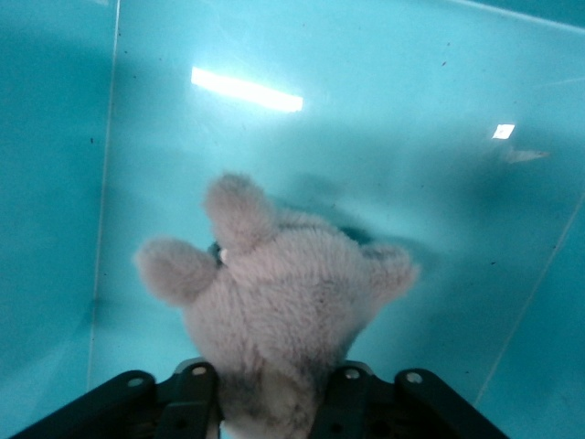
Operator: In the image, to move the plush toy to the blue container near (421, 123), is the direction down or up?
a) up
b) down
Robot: a
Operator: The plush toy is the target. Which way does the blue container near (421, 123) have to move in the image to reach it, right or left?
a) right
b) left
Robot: b
